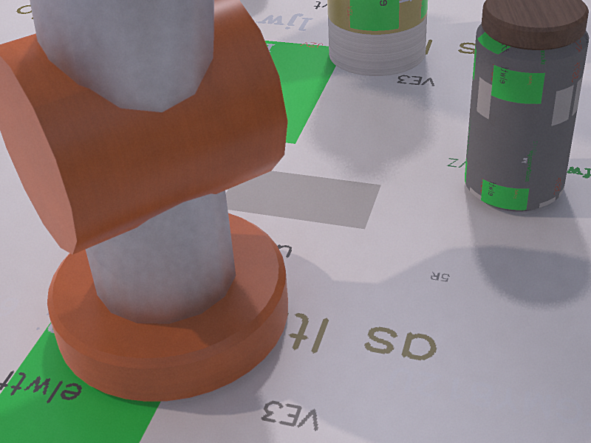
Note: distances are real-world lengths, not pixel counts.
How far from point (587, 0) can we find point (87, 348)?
2.058 ft

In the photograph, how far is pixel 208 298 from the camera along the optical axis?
51.0cm

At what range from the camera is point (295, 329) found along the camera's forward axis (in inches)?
21.48

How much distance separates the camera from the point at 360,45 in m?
0.77

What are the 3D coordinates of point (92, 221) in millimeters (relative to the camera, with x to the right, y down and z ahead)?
(-96, 0, 423)

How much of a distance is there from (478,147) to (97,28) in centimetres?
31.0

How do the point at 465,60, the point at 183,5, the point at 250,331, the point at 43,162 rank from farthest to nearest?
the point at 465,60 > the point at 250,331 > the point at 43,162 > the point at 183,5

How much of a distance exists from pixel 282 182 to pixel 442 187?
118mm

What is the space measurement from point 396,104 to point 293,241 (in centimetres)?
19.3

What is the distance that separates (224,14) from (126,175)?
0.314 ft

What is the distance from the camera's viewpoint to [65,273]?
1.785 ft

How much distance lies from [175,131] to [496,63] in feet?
0.77

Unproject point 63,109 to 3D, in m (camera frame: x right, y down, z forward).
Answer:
(-0.104, -0.050, 0.400)

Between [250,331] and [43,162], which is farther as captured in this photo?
[250,331]

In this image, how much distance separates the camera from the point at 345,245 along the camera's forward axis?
606 millimetres

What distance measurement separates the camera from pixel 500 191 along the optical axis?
612 millimetres

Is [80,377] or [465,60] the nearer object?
[80,377]

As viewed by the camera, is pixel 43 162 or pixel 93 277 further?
pixel 93 277

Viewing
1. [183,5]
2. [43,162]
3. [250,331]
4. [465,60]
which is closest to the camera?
[183,5]

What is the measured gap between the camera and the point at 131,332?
501 mm

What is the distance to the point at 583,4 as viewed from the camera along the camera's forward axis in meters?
0.56

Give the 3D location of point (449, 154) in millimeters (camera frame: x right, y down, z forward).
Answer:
(118, -51, 684)

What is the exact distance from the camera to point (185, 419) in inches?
19.50
